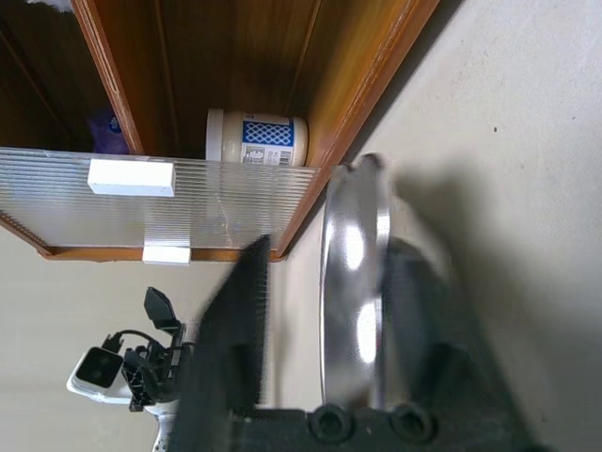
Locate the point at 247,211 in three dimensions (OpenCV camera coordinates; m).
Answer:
(-0.049, -0.015, 0.380)

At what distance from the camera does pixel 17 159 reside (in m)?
0.28

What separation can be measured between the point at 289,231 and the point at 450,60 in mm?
280

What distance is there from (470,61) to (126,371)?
416 millimetres

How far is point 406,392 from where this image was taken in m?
0.08

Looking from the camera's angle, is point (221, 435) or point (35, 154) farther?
point (35, 154)

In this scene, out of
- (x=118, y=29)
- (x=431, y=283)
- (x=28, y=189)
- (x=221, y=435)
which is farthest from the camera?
(x=28, y=189)

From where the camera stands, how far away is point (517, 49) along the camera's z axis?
0.377 feet

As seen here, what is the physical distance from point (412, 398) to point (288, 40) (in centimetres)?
38.0

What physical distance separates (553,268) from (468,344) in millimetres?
47

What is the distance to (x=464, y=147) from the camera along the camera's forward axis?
0.14 meters

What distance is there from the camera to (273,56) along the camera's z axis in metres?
0.40

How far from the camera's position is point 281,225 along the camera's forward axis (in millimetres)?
411

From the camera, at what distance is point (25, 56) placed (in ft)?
1.34

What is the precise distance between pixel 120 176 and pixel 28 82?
28.0 centimetres

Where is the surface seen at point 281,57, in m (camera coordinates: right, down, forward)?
(-0.016, -0.181, 0.399)

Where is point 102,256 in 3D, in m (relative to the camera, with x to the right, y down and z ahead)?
(-0.271, 0.043, 0.514)

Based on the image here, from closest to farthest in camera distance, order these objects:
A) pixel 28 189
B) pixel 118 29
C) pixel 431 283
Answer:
pixel 431 283, pixel 118 29, pixel 28 189

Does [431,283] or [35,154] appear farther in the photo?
[35,154]

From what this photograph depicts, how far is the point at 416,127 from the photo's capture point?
0.578ft

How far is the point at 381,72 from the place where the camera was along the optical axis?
18.1 cm

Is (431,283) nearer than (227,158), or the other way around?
(431,283)

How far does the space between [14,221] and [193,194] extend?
0.23 m
